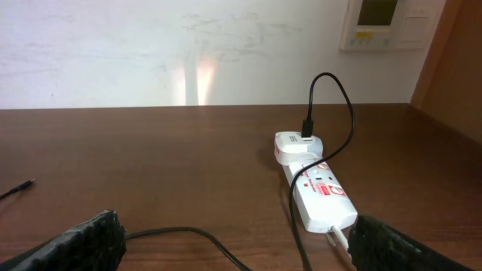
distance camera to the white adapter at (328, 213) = 29.0 cm.
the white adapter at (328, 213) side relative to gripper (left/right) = Right.
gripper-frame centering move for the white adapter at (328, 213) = Right by 10.6 cm, down by 13.5 cm.
